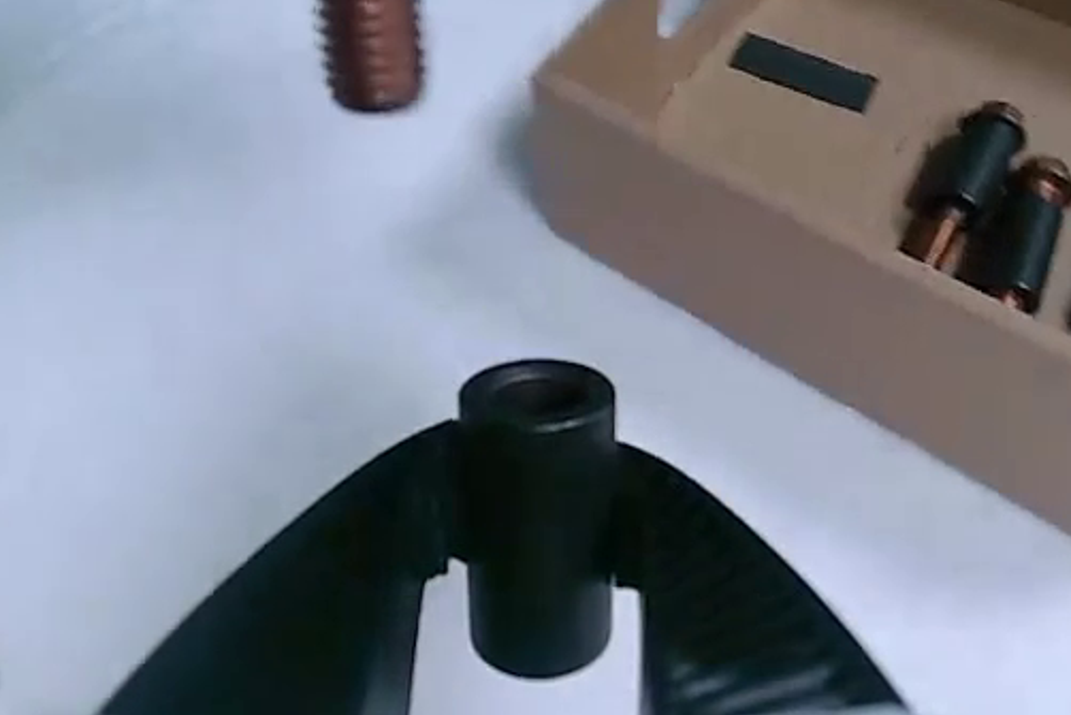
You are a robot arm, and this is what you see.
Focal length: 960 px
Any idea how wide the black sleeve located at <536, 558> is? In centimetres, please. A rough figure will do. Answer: Just about 2 cm.
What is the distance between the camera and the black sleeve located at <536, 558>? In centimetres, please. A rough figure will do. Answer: Looks like 13 cm.
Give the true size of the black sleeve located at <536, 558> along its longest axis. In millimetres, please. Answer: It measures roughly 45 mm.
